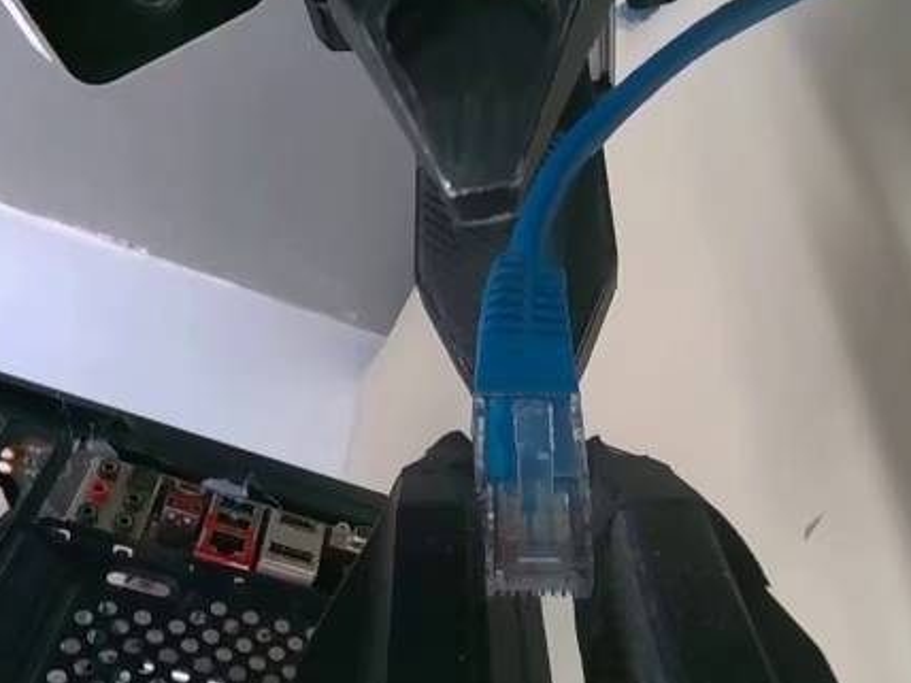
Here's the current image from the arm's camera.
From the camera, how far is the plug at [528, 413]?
8.8 cm

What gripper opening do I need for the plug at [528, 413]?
1.1 cm

